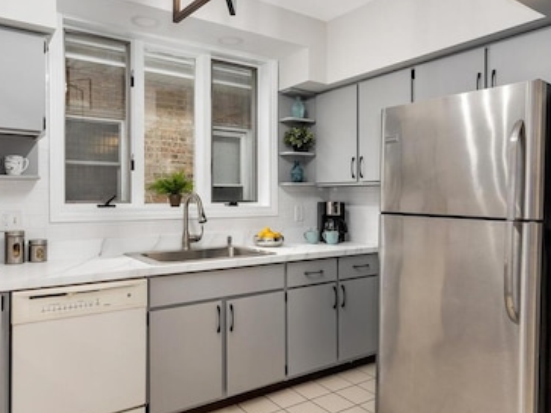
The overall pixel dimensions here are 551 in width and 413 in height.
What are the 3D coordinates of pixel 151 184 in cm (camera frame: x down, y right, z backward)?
(-17, -93, -324)

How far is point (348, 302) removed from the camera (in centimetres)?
337

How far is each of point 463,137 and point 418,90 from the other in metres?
1.12

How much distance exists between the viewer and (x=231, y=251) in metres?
3.39

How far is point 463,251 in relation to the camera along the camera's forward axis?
6.99 ft

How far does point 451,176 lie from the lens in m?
2.16

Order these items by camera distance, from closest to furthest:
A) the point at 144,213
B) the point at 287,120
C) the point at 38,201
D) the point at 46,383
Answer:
1. the point at 46,383
2. the point at 38,201
3. the point at 144,213
4. the point at 287,120

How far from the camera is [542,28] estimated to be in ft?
8.29

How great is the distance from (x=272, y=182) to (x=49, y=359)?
88.6 inches

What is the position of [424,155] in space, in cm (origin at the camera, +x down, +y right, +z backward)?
(-26, 74, -228)

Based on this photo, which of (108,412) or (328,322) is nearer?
(108,412)

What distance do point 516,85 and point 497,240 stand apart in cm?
67

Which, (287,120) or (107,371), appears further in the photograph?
(287,120)

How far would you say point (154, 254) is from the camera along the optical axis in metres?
2.97

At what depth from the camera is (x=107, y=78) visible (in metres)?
3.08

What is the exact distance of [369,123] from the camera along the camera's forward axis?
3475 mm

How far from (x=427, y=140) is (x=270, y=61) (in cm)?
198

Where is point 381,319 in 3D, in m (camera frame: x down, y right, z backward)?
(0.62, 0.58, -2.52)

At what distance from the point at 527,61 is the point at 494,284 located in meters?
1.36

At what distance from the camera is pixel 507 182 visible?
197 centimetres

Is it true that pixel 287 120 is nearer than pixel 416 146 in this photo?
No

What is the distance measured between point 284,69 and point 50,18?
6.49 ft

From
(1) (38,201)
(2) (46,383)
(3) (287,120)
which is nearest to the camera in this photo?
(2) (46,383)
